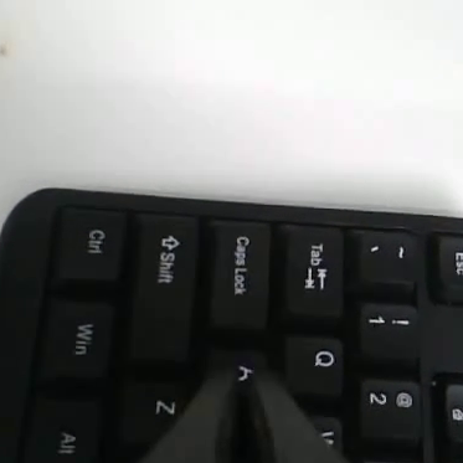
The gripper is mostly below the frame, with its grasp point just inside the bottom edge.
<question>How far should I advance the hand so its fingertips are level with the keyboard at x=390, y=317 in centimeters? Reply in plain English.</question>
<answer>3.9 centimeters.</answer>
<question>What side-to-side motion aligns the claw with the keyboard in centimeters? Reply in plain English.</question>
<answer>Maybe 3.8 centimeters to the right.</answer>
